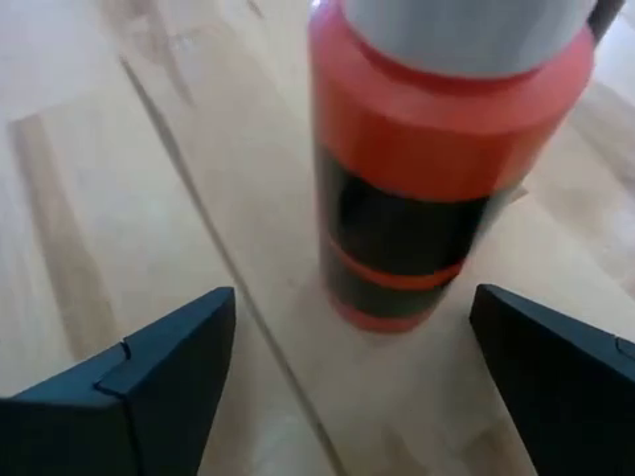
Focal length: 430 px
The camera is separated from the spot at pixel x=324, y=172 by six centimetres.
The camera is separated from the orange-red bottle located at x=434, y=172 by five centimetres.
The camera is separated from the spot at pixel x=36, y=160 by thirteen centimetres.
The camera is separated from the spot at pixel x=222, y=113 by fourteen centimetres.
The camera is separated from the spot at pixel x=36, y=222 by twelve centimetres.
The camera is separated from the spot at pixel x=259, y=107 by fourteen centimetres.
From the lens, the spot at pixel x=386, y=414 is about ten centimetres away.
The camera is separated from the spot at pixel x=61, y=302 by eleven centimetres.
